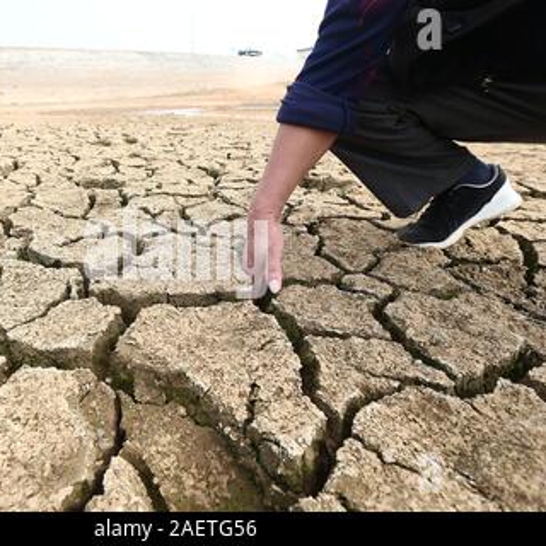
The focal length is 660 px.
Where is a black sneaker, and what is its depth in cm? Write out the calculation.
Pixel: (461, 212)
Endpoints: (403, 241), (512, 188)
Span in the image = sqrt((512 - 403)**2 + (241 - 188)**2) = 121 px
Real span ~ 27.0 cm
Depth = focal length * real span / span in the image = 660 * 27.0 / 121 = 147.3 cm
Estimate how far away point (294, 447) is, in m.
0.94
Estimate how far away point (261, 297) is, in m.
1.32
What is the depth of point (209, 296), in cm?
133.3
